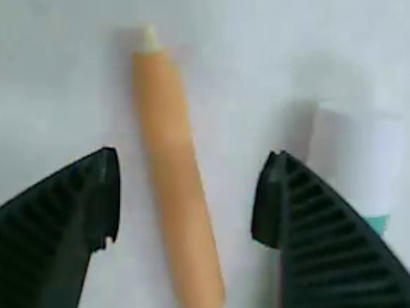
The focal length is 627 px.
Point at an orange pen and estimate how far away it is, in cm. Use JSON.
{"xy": [170, 135], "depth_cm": 15.6}
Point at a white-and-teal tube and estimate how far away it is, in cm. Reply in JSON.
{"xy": [357, 151], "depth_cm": 15.8}
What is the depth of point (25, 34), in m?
0.150
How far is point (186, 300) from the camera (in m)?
0.166
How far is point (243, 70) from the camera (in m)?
0.158
